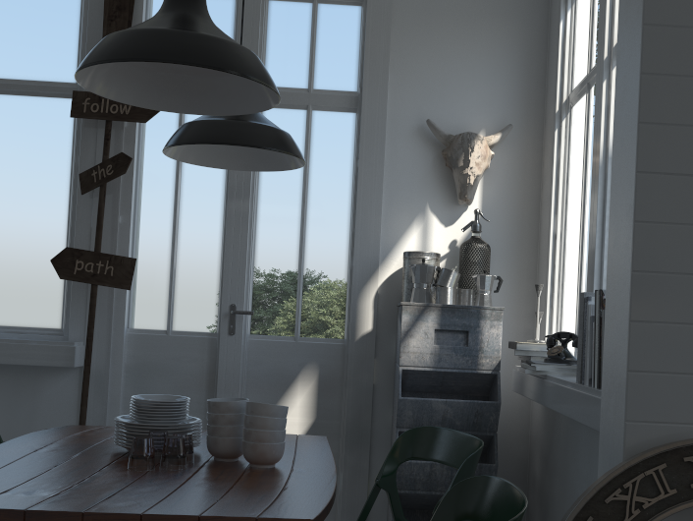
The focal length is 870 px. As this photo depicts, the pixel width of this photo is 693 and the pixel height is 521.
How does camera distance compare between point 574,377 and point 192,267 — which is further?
point 192,267

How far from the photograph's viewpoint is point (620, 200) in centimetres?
271

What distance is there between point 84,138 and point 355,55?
1.59 m

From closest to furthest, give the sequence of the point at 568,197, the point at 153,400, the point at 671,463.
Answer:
the point at 671,463 → the point at 153,400 → the point at 568,197

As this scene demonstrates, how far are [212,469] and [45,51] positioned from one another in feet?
10.6

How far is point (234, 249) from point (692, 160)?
2899 millimetres

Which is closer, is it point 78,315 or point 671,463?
point 671,463

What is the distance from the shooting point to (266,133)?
3.86m

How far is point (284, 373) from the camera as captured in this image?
16.2 ft

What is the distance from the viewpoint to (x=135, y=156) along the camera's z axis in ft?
16.5

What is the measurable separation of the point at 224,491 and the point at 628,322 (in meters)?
1.27

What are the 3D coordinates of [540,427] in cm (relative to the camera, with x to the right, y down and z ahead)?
(103, 89, 456)

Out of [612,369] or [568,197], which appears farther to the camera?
[568,197]

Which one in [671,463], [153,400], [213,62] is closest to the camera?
[671,463]

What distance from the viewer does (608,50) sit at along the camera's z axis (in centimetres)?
366

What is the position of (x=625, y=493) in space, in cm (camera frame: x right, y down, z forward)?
(80, 67, 243)

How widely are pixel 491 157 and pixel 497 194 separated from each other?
0.68ft

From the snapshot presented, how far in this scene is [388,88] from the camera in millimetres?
4967

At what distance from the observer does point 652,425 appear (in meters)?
2.51

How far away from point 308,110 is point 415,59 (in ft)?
2.21

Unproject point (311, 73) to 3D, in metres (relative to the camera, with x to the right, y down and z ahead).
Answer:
(-0.20, -1.07, 5.05)

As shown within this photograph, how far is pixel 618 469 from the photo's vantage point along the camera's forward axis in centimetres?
243

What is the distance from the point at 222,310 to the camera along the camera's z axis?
4.90 metres
